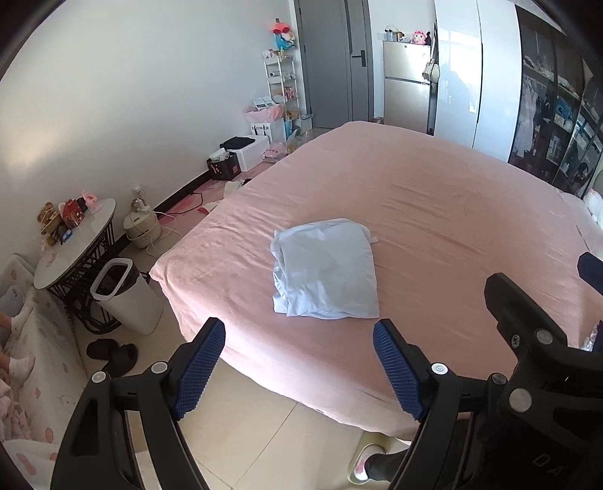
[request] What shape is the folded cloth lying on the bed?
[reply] Roughly square
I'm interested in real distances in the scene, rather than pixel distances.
[request] How far is it from pixel (422, 267) over to pixel (216, 150)? A rough figure will do. Reply in plain English.
[reply] I'd say 2.04 metres.
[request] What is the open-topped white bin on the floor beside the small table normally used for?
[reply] Holding trash
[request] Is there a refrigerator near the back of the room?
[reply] Yes, there is a refrigerator near the back of the room.
[request] Quick check: how far is the pink bed at (452, 210) from pixel (456, 105)? A rough figure will do. Reply in plain English.
[reply] The distance is about 1.62 metres.
